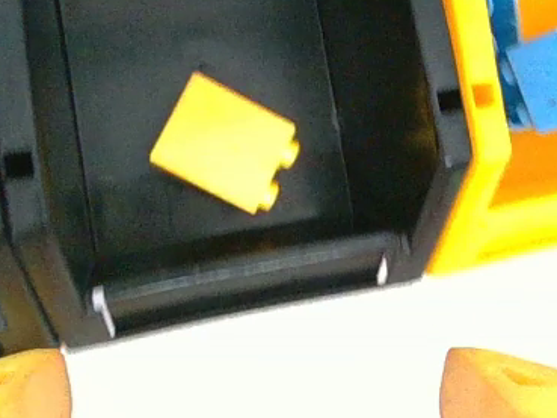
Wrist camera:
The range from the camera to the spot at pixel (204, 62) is 0.22 metres.
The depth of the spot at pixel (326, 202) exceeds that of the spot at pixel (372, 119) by 0.03 metres.
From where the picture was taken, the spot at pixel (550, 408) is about 0.07 metres away.
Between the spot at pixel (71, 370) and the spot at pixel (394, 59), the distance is 0.16 metres.
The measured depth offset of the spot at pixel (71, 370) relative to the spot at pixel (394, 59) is 0.04 metres.
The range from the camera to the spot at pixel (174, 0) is 0.22 metres.
